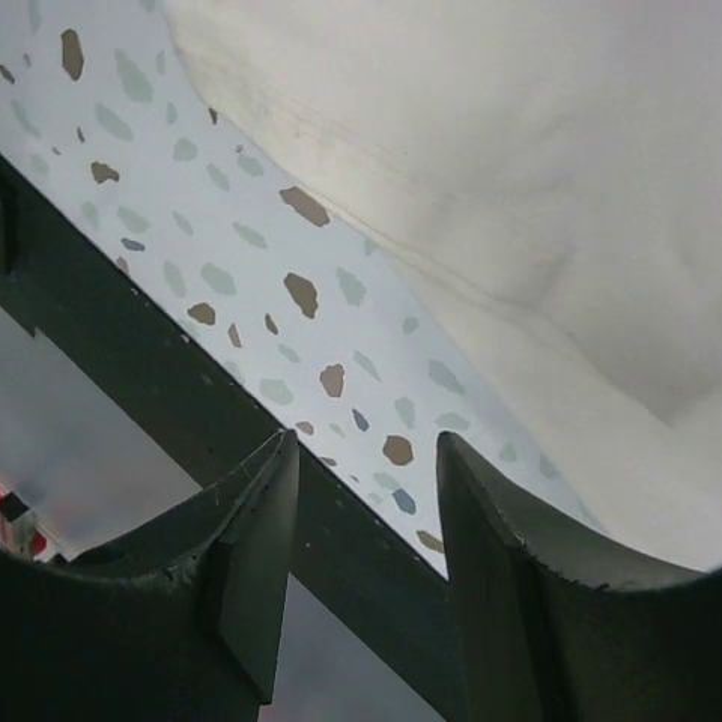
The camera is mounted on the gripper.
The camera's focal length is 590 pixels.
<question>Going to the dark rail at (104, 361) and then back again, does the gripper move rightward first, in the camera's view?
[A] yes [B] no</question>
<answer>[B]</answer>
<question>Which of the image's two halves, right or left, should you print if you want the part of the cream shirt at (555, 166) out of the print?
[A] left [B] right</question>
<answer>[A]</answer>
